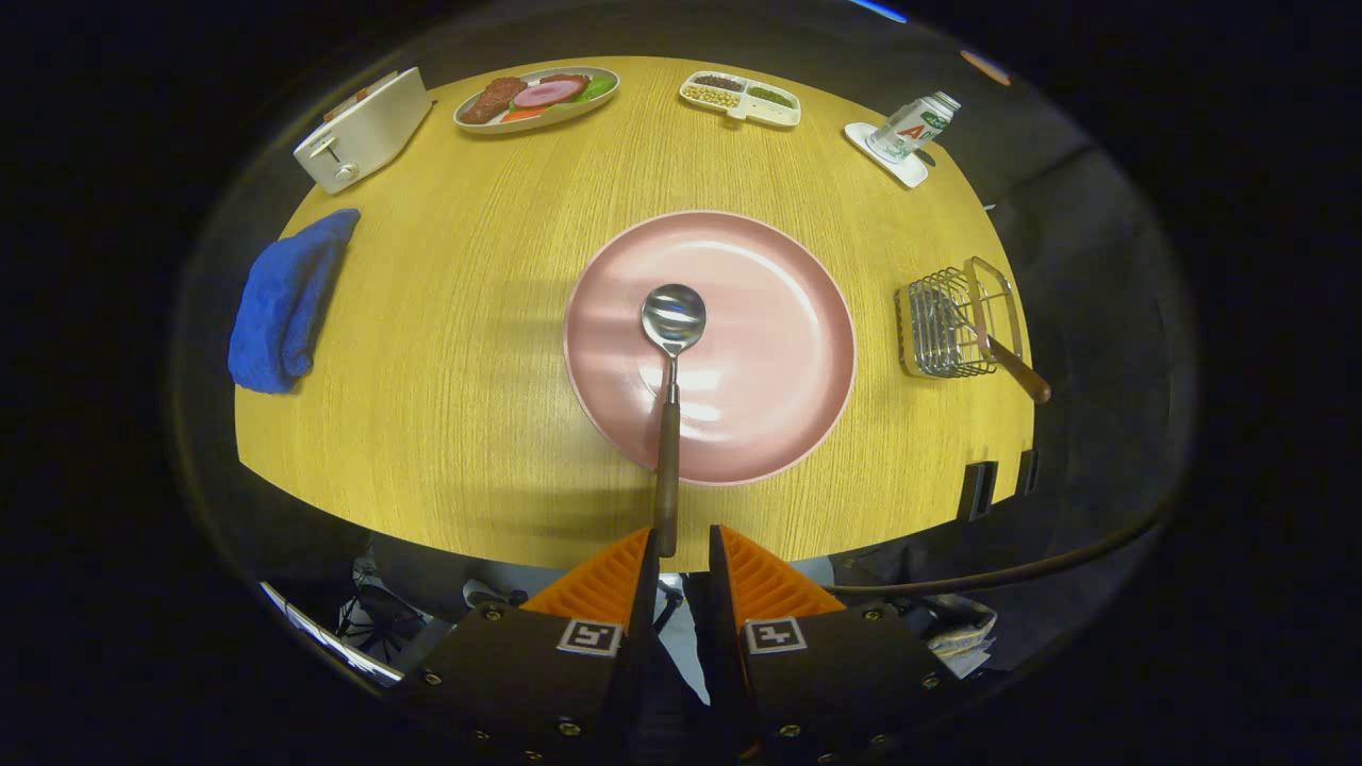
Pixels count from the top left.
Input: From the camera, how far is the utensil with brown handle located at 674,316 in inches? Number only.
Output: 8.6
